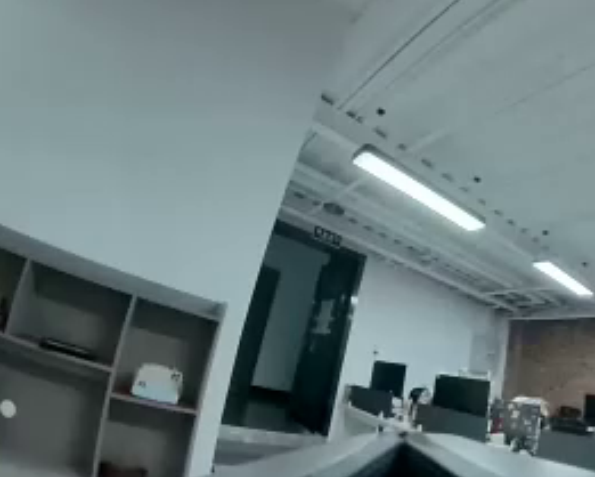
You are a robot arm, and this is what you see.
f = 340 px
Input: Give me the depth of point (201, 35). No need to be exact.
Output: Approx. 1.3 m.
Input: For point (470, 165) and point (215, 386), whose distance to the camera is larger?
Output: Point (470, 165).
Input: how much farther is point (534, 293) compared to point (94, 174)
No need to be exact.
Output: Approx. 2.9 m.
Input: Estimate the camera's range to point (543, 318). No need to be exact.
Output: Approx. 4.2 m.
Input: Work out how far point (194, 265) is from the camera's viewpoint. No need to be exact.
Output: Approx. 1.2 m.
